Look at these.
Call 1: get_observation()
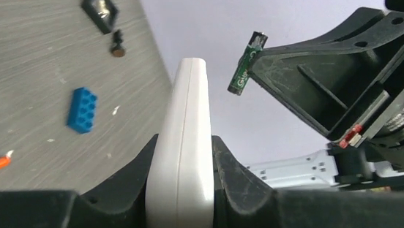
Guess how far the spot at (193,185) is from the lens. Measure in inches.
2.9
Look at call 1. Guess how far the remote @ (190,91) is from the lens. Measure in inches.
5.1
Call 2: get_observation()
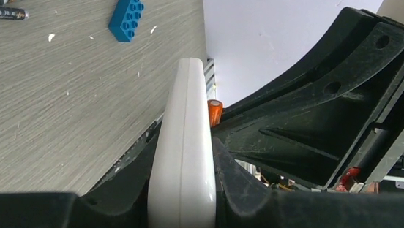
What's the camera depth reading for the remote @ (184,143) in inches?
3.5
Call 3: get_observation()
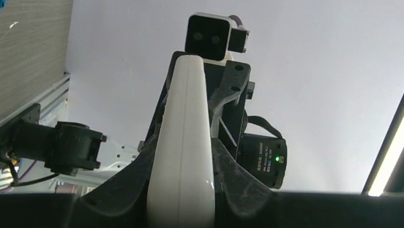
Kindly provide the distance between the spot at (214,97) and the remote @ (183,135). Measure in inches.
5.6
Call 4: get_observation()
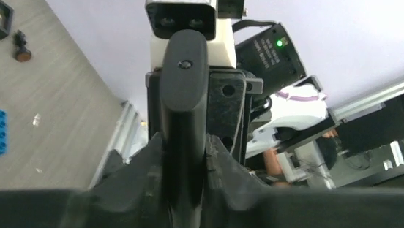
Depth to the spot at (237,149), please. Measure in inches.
8.5
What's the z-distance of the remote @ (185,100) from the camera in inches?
3.7
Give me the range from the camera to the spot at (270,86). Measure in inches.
11.2
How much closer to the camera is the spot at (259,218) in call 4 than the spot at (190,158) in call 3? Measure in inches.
1.4
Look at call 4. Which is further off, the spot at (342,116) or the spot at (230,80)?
spot at (342,116)
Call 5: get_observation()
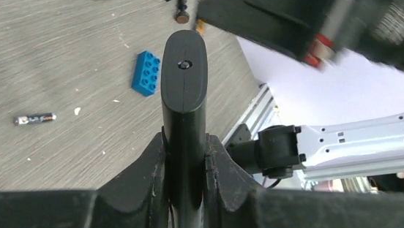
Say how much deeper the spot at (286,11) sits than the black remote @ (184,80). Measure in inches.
4.8
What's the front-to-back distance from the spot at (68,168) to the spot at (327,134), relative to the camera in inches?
6.1
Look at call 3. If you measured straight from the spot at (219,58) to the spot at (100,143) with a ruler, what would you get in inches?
12.6
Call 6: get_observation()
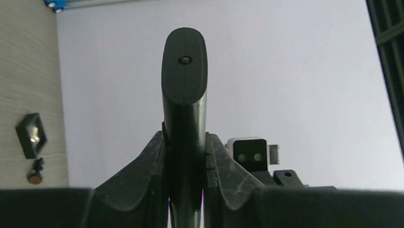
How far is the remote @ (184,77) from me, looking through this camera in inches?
3.9
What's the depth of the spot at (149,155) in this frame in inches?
4.3
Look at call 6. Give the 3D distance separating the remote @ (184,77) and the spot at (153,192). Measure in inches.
1.5
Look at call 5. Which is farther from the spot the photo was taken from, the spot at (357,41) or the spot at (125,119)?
spot at (125,119)
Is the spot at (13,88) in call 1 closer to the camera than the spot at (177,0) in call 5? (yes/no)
yes
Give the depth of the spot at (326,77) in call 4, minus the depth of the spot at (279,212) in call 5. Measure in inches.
31.5
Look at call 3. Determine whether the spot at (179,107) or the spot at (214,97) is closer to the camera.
spot at (179,107)
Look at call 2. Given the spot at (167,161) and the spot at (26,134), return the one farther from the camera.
spot at (26,134)
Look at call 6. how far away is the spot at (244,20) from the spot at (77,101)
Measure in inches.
20.9
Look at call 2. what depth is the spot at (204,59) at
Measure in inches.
31.5
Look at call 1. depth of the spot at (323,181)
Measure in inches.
22.2
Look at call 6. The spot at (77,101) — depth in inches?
33.8
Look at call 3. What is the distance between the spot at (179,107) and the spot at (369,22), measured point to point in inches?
34.8
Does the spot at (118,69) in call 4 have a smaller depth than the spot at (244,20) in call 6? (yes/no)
yes
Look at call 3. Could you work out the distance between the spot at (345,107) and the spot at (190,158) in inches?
36.5
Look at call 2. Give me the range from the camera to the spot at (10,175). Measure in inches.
11.0
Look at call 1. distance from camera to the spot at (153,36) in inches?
32.1
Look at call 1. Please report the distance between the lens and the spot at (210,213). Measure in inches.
2.9
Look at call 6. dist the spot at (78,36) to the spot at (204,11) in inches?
14.7
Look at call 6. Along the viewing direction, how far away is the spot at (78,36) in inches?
34.7
